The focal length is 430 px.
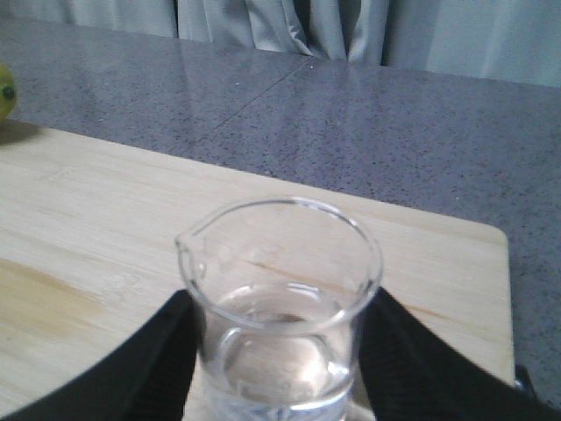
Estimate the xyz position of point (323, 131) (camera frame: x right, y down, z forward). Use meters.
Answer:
(0.033, -0.057, 0.350)

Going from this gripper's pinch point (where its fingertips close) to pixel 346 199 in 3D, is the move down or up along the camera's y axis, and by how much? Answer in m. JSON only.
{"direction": "up", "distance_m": 0.033}

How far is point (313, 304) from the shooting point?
13.5cm

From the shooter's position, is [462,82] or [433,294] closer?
[433,294]

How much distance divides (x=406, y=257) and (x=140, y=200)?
0.14 metres

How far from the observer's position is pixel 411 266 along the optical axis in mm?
187

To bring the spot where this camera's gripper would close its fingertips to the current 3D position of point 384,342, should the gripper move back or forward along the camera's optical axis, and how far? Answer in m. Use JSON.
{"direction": "back", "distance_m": 0.023}

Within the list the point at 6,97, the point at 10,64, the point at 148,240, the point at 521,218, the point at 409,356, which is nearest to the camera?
the point at 409,356

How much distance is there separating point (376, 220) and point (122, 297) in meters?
0.12

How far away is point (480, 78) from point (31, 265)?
46.3 cm

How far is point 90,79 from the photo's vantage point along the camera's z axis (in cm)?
44.7

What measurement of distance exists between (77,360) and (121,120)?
255 mm

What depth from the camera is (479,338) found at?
155 millimetres

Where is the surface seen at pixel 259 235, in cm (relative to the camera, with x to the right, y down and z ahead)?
(-0.8, 1.1, 13.3)

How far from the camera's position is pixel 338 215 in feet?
0.47

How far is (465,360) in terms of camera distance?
7.9cm

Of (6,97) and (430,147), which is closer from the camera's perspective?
(6,97)

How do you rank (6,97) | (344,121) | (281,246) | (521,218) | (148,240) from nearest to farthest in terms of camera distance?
(281,246), (148,240), (521,218), (6,97), (344,121)

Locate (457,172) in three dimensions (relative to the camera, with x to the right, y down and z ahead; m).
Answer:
(0.119, -0.020, 0.296)

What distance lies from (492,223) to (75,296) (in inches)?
8.52

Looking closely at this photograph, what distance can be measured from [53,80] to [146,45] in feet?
0.52

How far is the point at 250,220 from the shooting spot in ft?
0.43

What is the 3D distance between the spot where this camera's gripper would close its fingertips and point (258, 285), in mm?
22

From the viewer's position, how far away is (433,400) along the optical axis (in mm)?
68

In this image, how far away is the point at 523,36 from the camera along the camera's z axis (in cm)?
44.2

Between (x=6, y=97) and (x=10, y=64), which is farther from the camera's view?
(x=10, y=64)

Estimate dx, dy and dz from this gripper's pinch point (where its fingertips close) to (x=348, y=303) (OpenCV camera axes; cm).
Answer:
(1.9, 0.0, 1.5)
